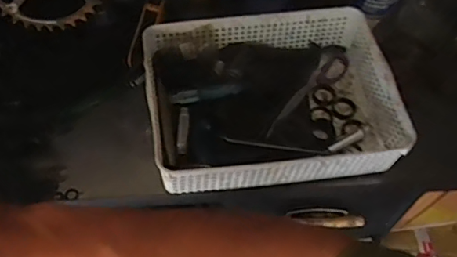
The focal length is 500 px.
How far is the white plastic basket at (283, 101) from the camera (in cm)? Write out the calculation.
Endpoints: (149, 113), (397, 87)
True span ≈ 35.3 cm
Apparent span = √((397 - 149)² + (113 - 87)²) = 249 px
Distance = focal length × true span / apparent span = 500 × 35.3 / 249 = 70.9 cm
